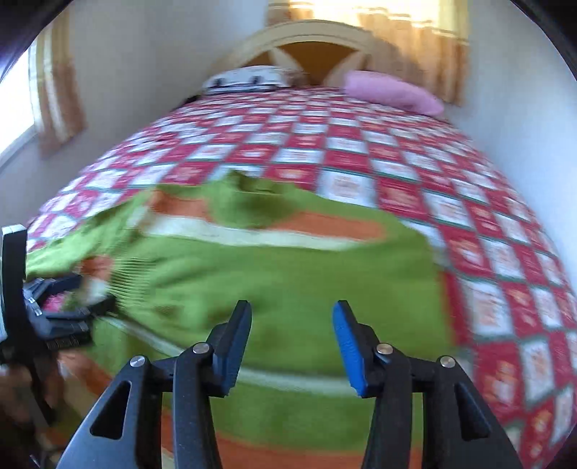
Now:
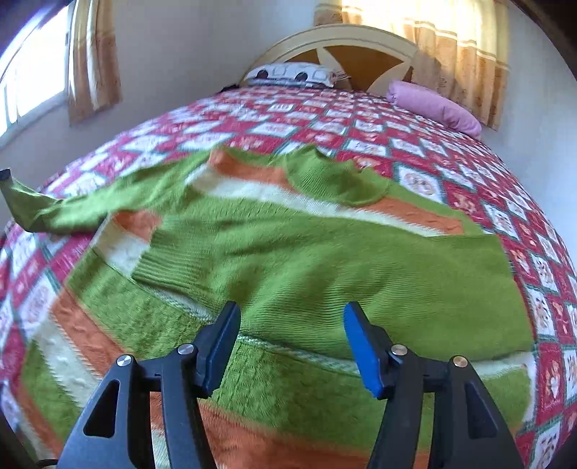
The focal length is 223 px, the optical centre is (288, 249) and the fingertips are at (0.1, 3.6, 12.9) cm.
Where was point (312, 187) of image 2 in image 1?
[226, 216]
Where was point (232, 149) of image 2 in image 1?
[166, 185]
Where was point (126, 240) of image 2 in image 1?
[93, 283]
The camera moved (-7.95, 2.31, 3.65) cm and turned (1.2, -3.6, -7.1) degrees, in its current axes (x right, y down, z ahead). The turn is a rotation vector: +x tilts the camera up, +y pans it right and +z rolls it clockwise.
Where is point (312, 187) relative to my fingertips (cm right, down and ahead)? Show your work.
Match in image 1: (226, 216)
Lens distortion: small
With the camera's turn undone = (226, 216) rotated by (-1.2, 3.6, 7.1) degrees = (245, 215)
Disparity in x = 245 − 312 = -67 px
Pixels from centre = 245 − 288 = -43 px
Depth = (focal length × move right − pixels from centre × move ahead) / disparity = (223 × (-7.95) − (-43) × 3.65) / (-67) = (-1772.85 − (-156.95)) / (-67) = -1615.9 / (-67) = 24.1 cm
Right of the camera ≈ 2.6 cm
Down from the camera ≈ -6.9 cm
From the fingertips = (right, down, depth) − fingertips = (2.6, -6.9, 24.1) − (0.1, 3.6, 12.9) = (2.5, -10.5, 11.2) cm
Is that point where the fingertips would close? no
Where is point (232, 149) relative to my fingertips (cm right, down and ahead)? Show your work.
Match in image 1: (166, 185)
Lens distortion: too large to triangulate
Estimated depth ≈ 28.1 cm
Right of the camera ≈ -7.9 cm
Down from the camera ≈ -14.0 cm
From the fingertips = (right, down, depth) − fingertips = (-7.9, -14.0, 28.1) − (0.1, 3.6, 12.9) = (-8.0, -17.6, 15.2) cm
Is that point where the fingertips would close? no
